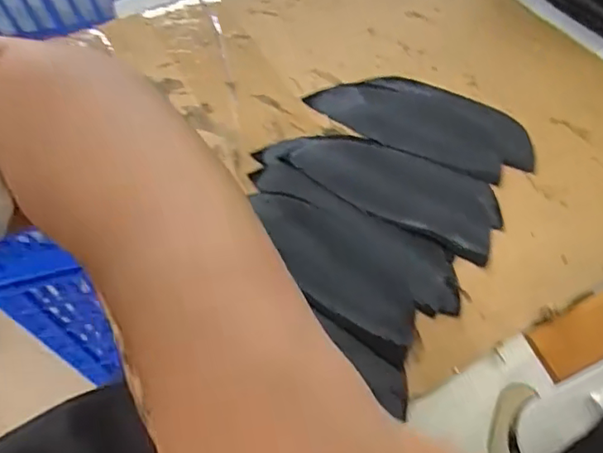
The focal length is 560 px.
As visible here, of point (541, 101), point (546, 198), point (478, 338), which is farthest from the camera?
point (541, 101)

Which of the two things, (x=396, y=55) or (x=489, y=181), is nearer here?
(x=489, y=181)

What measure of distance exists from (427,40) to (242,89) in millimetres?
135

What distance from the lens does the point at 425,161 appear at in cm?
33.4

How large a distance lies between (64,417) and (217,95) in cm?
25.2

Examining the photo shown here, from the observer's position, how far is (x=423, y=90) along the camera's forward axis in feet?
1.230

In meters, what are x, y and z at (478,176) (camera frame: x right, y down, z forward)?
(0.105, -0.030, 0.320)

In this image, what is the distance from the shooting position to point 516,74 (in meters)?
0.357

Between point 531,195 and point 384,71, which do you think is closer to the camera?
point 531,195

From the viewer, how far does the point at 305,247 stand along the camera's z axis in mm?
306

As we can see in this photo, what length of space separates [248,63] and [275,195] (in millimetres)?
133

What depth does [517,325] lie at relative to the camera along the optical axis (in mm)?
260

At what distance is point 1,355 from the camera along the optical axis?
1376 millimetres

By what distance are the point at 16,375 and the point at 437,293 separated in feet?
4.473

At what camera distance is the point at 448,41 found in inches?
15.47

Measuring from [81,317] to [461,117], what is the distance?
744mm

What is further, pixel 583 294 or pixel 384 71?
pixel 384 71

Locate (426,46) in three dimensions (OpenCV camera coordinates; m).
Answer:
(0.091, -0.129, 0.398)

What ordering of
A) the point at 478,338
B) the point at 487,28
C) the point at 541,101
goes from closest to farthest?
the point at 478,338 → the point at 541,101 → the point at 487,28

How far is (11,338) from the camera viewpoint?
53.95 inches

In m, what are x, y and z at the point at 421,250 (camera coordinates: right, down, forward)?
(0.065, 0.013, 0.292)

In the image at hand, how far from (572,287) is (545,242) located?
3.0cm

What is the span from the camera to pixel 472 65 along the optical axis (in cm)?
37.1
